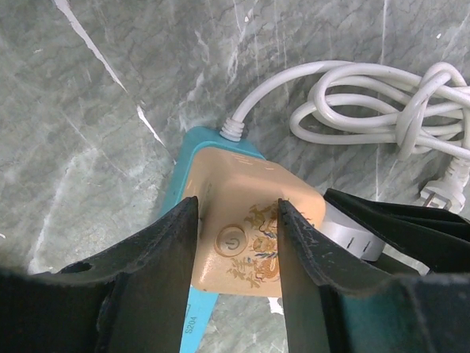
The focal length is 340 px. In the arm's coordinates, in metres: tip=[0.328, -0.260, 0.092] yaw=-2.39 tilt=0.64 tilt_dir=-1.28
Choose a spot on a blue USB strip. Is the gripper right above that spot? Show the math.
Blue USB strip: pixel (200, 138)
Spot straight below the gripper: (236, 204)
Error right in the image ≈ -0.002 m
Error up in the image ≈ 0.013 m
Image right, in the arm's axes = (cos(yaw), sin(yaw)) = (cos(-2.39), sin(-2.39)) = (-0.731, -0.683)
Image up, in the arm's axes = (-sin(yaw), cos(yaw)) = (0.683, -0.731)
Move = error right × image right + error up × image up = -0.002 × (-0.731, -0.683) + 0.013 × (0.683, -0.731) = (0.010, -0.008) m
Target = tip + move = (0.328, -0.260) + (0.010, -0.008) = (0.338, -0.268) m
Distance to move = √(0.010² + (-0.008)²) = 0.013 m
Lined up (within 0.02 m)? 0.013 < 0.02, so yes
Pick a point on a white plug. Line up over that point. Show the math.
White plug: pixel (343, 230)
Spot straight below the gripper: (236, 204)
Error right in the image ≈ 0.058 m
Error up in the image ≈ -0.023 m
Image right, in the arm's axes = (cos(yaw), sin(yaw)) = (cos(-2.39), sin(-2.39)) = (-0.731, -0.683)
Image up, in the arm's axes = (-sin(yaw), cos(yaw)) = (0.683, -0.731)
Move = error right × image right + error up × image up = 0.058 × (-0.731, -0.683) + (-0.023) × (0.683, -0.731) = (-0.058, -0.023) m
Target = tip + move = (0.328, -0.260) + (-0.058, -0.023) = (0.270, -0.283) m
Distance to move = √((-0.058)² + (-0.023)²) = 0.062 m
Lined up before moving (within 0.02 m)? 0.062 ≥ 0.02, so no
